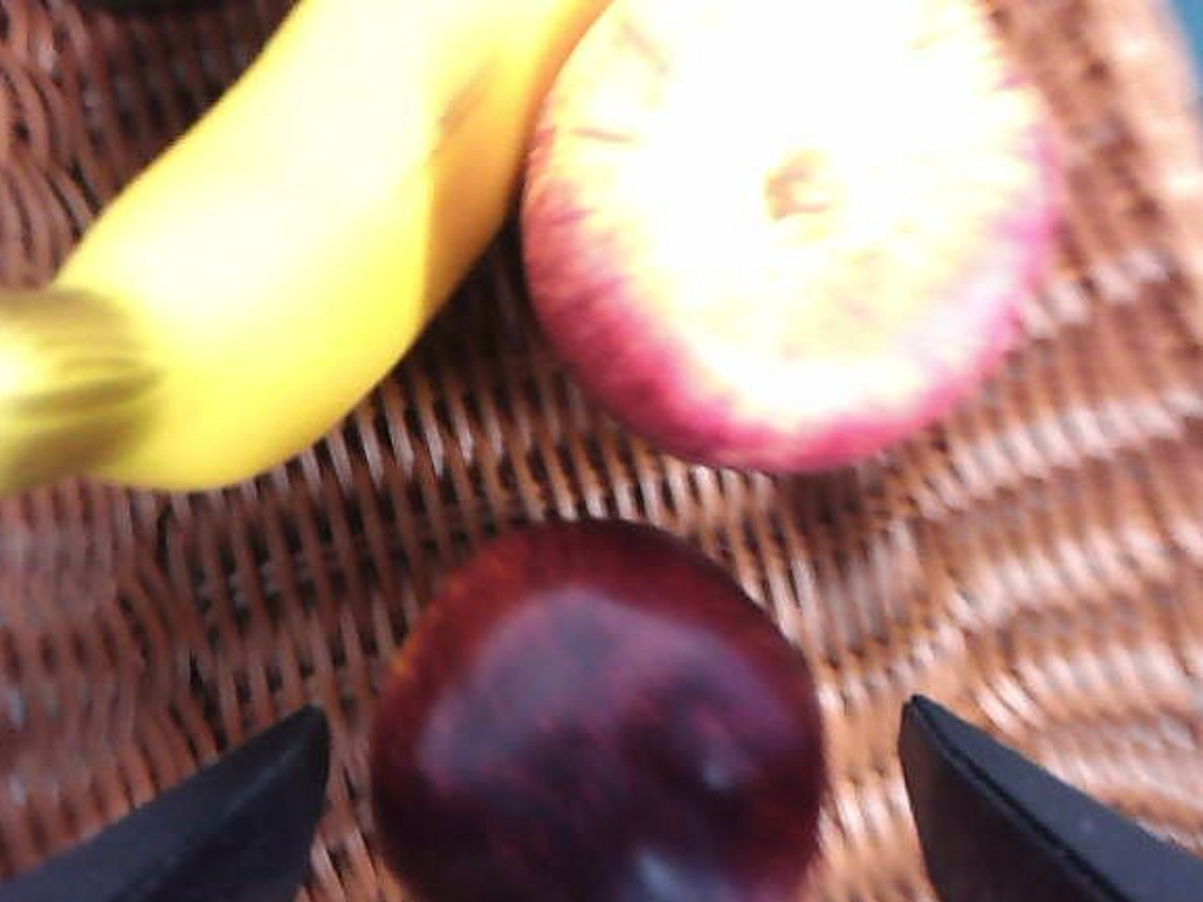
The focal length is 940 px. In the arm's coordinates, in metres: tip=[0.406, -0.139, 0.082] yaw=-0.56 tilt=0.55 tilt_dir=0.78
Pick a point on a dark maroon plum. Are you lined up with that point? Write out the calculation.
Dark maroon plum: at (599, 765)
Spot straight below the gripper: (625, 728)
Error right in the image: about -0.005 m
Error up in the image: about -0.003 m
Image right, in the arm's axes = (cos(yaw), sin(yaw)) = (cos(-0.56), sin(-0.56)) = (0.847, -0.531)
Image up, in the arm's axes = (-sin(yaw), cos(yaw)) = (0.531, 0.847)
Move = error right * image right + error up * image up = -0.005 * (0.847, -0.531) + (-0.003) * (0.531, 0.847) = (-0.006, 0.000) m
Target = tip + move = (0.406, -0.139) + (-0.006, 0.000) = (0.400, -0.139) m
Distance to move = sqrt((-0.006)^2 + 0.000^2) = 0.006 m
Lined up (within 0.02 m)? 0.006 < 0.02, so yes
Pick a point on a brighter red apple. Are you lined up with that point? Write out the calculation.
Brighter red apple: at (791, 198)
Spot straight below the gripper: (625, 728)
Error right in the image: about 0.017 m
Error up in the image: about 0.063 m
Image right, in the arm's axes = (cos(yaw), sin(yaw)) = (cos(-0.56), sin(-0.56)) = (0.847, -0.531)
Image up, in the arm's axes = (-sin(yaw), cos(yaw)) = (0.531, 0.847)
Move = error right * image right + error up * image up = 0.017 * (0.847, -0.531) + 0.063 * (0.531, 0.847) = (0.048, 0.044) m
Target = tip + move = (0.406, -0.139) + (0.048, 0.044) = (0.454, -0.095) m
Distance to move = sqrt(0.048^2 + 0.044^2) = 0.065 m
Lined up (within 0.02 m)? 0.065 >= 0.02, so no
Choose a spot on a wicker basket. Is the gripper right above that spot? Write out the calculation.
Wicker basket: at (1049, 567)
Spot straight below the gripper: (625, 728)
Error right in the image: about 0.075 m
Error up in the image: about 0.023 m
Image right, in the arm's axes = (cos(yaw), sin(yaw)) = (cos(-0.56), sin(-0.56)) = (0.847, -0.531)
Image up, in the arm's axes = (-sin(yaw), cos(yaw)) = (0.531, 0.847)
Move = error right * image right + error up * image up = 0.075 * (0.847, -0.531) + 0.023 * (0.531, 0.847) = (0.076, -0.020) m
Target = tip + move = (0.406, -0.139) + (0.076, -0.020) = (0.482, -0.159) m
Distance to move = sqrt(0.076^2 + (-0.020)^2) = 0.079 m
Lined up (within 0.02 m)? 0.079 >= 0.02, so no
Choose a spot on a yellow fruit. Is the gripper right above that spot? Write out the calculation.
Yellow fruit: at (272, 265)
Spot straight below the gripper: (625, 728)
Error right in the image: about -0.042 m
Error up in the image: about 0.053 m
Image right, in the arm's axes = (cos(yaw), sin(yaw)) = (cos(-0.56), sin(-0.56)) = (0.847, -0.531)
Image up, in the arm's axes = (-sin(yaw), cos(yaw)) = (0.531, 0.847)
Move = error right * image right + error up * image up = -0.042 * (0.847, -0.531) + 0.053 * (0.531, 0.847) = (-0.007, 0.067) m
Target = tip + move = (0.406, -0.139) + (-0.007, 0.067) = (0.399, -0.072) m
Distance to move = sqrt((-0.007)^2 + 0.067^2) = 0.067 m
Lined up (within 0.02 m)? 0.067 >= 0.02, so no
